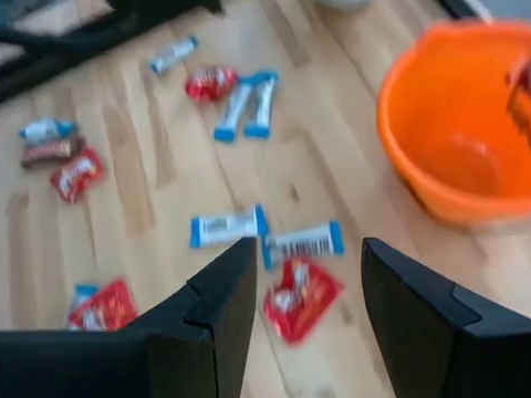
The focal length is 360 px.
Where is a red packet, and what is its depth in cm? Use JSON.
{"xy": [299, 300], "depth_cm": 35.9}
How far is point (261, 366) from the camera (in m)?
0.359
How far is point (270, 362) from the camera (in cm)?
35.8
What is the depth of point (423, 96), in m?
0.339
